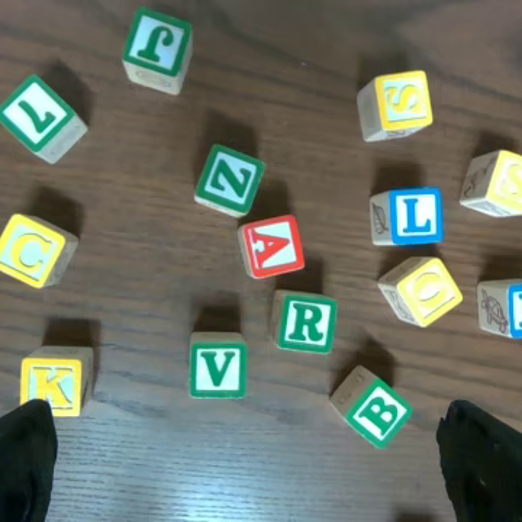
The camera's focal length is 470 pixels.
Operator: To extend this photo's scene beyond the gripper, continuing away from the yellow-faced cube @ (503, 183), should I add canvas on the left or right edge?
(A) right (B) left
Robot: B
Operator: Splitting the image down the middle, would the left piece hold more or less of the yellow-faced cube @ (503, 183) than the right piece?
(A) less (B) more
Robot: A
